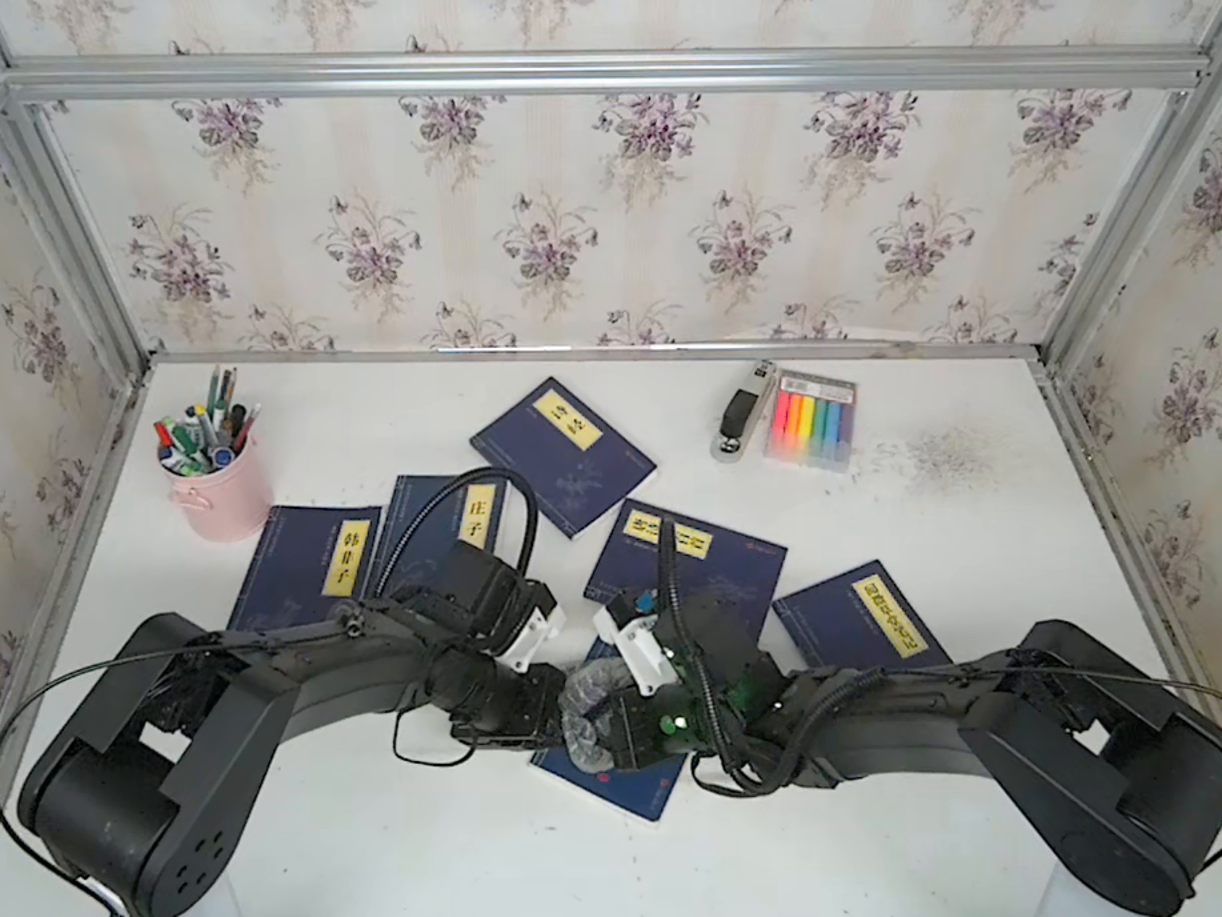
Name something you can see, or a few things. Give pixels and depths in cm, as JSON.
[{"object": "clear box of highlighters", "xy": [812, 419], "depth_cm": 115.8}, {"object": "grey black stapler", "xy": [740, 424], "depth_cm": 111.3}]
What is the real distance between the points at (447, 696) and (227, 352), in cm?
73.2
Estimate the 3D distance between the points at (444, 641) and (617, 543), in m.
0.381
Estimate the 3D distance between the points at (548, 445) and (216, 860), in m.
0.685
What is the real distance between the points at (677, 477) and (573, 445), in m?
0.125
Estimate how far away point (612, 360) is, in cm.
126.7
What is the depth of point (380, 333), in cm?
125.1
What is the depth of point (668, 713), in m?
0.807
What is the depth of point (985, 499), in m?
1.109
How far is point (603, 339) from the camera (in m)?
1.278
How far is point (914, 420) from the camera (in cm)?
117.7
